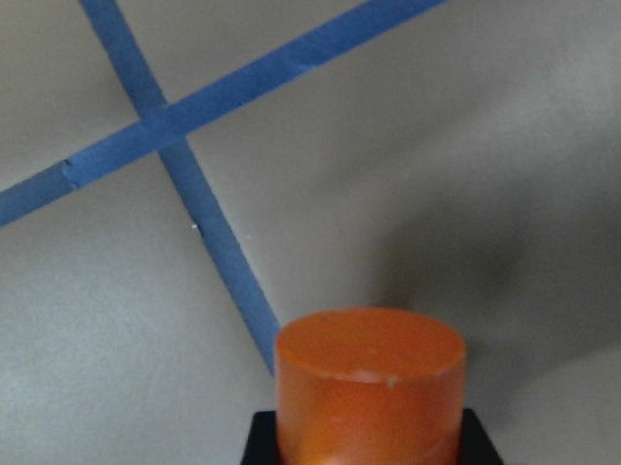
**Question:** Judge whether the surface at 409,380 lies more than 0.24 m away from the camera. True or false?
**Answer:** false

**Question:** Need depth of the surface at 456,366 from the camera.
**Answer:** 0.125 m

**Question:** At what distance from the camera does the surface at 158,265 appear?
**Answer:** 0.179 m

**Question:** what is distance between the surface at 409,380 and the surface at 236,19
**Answer:** 0.116 m

**Question:** Compute the depth of the surface at 573,383 in camera coordinates.
**Answer:** 0.172 m

**Question:** What's the z-distance of the surface at 528,238 from the camera?
**Answer:** 0.166 m

**Question:** How far does the camera sit from the surface at 236,19?
**Answer:** 0.165 m

